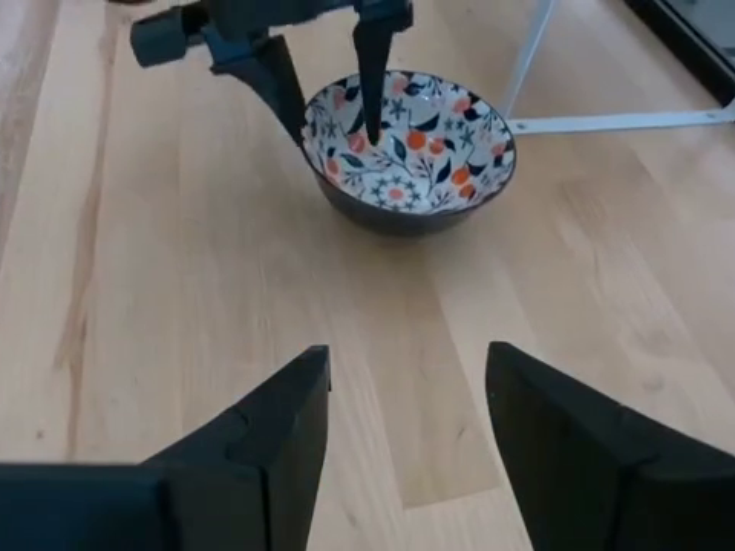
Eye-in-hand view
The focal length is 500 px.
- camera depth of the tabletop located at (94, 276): 26.7cm
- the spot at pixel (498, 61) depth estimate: 42.7cm
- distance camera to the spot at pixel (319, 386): 8.7cm
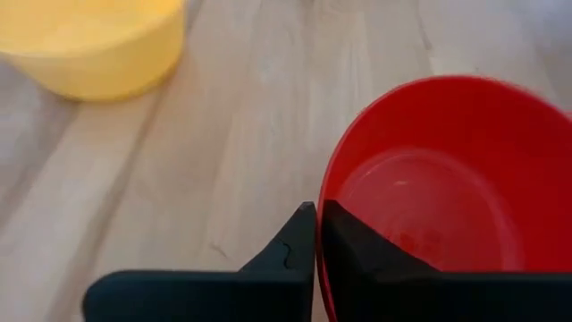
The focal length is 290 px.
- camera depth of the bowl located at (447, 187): 13.7cm
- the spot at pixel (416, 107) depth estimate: 12.2cm
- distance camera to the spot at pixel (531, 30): 25.4cm
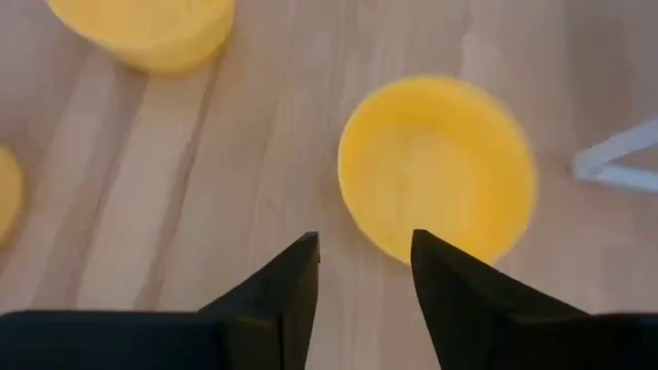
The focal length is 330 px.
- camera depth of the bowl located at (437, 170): 23.9cm
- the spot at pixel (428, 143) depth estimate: 24.2cm
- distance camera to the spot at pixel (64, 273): 20.0cm
